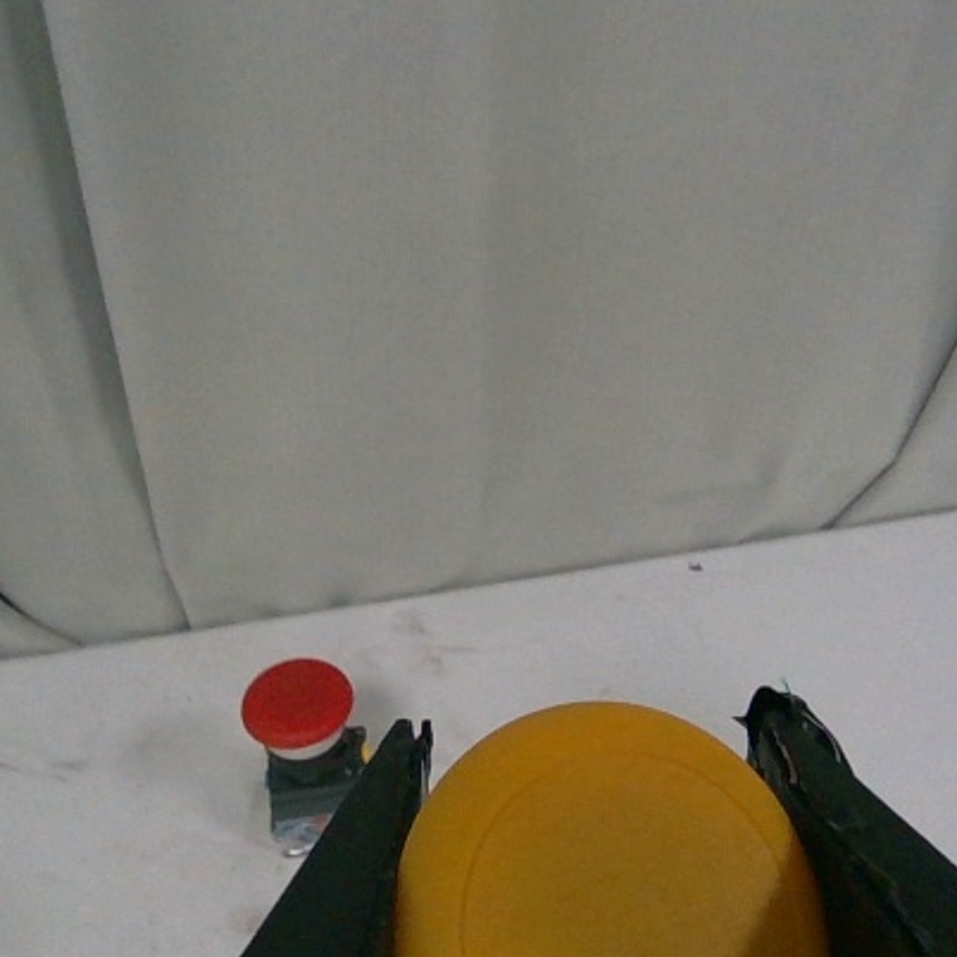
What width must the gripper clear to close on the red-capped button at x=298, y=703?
1.5 inches.

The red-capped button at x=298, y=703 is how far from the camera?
12.9 inches.

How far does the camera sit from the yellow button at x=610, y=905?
2.9 inches.

